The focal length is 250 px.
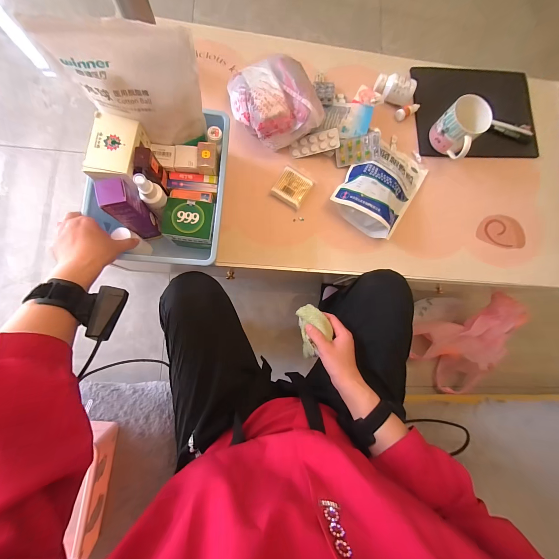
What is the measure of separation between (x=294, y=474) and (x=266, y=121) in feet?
1.947

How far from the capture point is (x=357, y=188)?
56.6 cm

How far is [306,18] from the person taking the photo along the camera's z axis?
3.628ft

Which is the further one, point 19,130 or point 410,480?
point 19,130

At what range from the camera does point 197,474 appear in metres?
0.249

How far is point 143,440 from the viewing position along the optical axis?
48.4cm

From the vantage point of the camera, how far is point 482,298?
0.832m

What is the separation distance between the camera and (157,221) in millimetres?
516

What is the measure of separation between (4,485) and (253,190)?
21.97 inches

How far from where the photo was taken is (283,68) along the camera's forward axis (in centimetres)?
51.8

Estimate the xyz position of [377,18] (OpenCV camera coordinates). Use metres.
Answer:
(0.439, -1.165, 1.120)

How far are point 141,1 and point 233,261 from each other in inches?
20.53

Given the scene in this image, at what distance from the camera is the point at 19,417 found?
0.715ft

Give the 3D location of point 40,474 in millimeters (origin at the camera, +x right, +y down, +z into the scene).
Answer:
(-194, 158, 204)

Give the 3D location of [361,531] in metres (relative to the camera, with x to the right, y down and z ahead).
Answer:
(0.064, 0.196, 0.195)

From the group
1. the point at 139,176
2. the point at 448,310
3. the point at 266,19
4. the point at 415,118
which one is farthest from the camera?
the point at 266,19

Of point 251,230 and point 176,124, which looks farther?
point 251,230

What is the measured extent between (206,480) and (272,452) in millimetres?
86

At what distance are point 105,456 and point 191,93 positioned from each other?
62.3cm

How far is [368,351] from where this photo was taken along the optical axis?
1.458 feet

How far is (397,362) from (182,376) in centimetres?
38.1

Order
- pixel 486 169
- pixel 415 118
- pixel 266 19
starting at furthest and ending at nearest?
pixel 266 19 > pixel 486 169 > pixel 415 118

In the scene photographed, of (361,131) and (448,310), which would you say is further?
(448,310)
